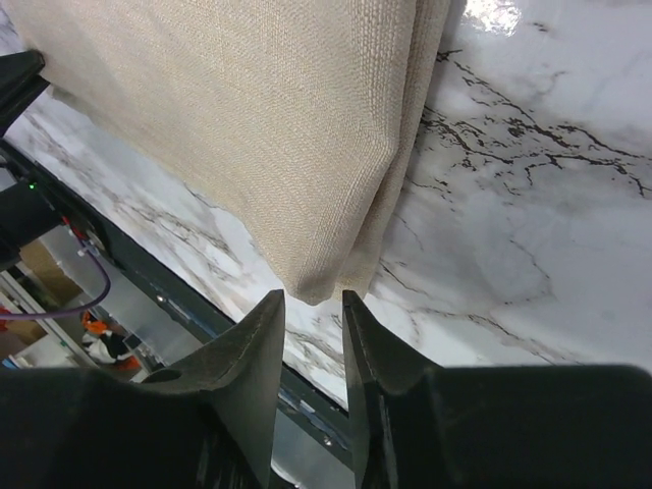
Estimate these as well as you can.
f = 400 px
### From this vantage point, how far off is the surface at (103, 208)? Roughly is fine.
Its depth is about 38 cm.

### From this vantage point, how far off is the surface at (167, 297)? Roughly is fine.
Its depth is about 44 cm.

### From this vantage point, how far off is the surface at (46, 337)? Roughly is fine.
Its depth is about 201 cm.

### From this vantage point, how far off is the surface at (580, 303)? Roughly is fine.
Its depth is about 12 cm.

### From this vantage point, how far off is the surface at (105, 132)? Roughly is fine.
Its depth is about 26 cm.

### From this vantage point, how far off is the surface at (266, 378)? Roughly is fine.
Its depth is about 10 cm.

